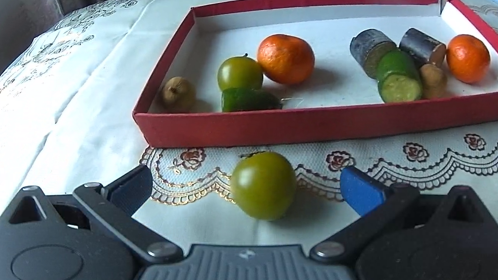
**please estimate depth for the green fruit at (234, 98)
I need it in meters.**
0.181

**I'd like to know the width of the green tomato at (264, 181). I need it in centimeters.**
3.4

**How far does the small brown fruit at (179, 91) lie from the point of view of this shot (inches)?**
8.2

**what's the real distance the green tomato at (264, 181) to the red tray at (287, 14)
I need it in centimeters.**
22.9

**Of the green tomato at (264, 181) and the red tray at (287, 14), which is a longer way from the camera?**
red tray

